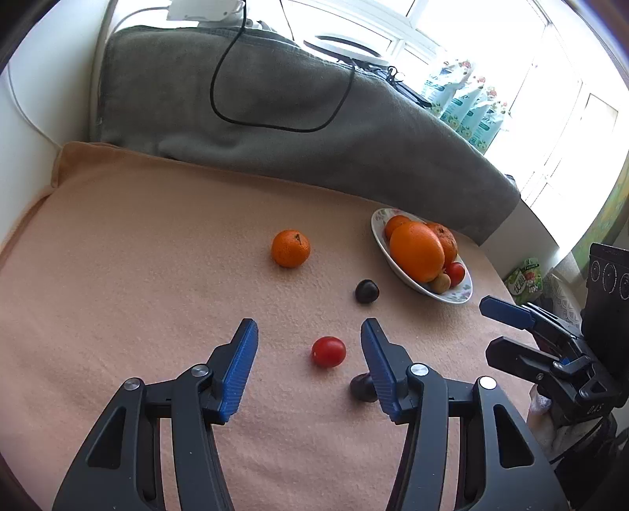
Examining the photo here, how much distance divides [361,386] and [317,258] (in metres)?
0.14

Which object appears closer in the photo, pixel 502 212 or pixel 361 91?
pixel 361 91

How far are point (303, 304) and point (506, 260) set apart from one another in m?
0.79

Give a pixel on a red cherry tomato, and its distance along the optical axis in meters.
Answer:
[328,352], 0.166 meters

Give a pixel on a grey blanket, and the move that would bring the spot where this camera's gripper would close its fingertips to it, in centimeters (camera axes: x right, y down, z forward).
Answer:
[295, 156], offset (-1.9, -16.8, 15.6)

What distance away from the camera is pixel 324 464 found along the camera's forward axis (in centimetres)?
11.6

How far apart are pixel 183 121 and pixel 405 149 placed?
1.008ft

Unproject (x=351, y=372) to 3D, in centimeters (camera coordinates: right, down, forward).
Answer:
(3.3, 8.9, 17.7)

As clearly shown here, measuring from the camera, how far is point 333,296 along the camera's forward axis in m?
0.23

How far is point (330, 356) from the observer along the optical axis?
165 millimetres

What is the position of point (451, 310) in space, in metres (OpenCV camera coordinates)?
(0.193, 0.067, 0.284)

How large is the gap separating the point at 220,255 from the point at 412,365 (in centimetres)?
18.6

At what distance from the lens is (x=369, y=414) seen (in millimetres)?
153

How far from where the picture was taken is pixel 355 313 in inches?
8.88

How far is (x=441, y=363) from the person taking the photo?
8.31 inches

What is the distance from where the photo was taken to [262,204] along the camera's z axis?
0.28 m

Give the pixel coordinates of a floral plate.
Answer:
(458, 297)

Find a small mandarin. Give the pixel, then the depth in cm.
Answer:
[291, 248], 21.9 cm

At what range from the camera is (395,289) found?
0.887 ft

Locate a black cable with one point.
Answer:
(274,126)

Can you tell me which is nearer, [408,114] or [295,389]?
[295,389]

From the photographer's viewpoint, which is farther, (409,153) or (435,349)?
(409,153)
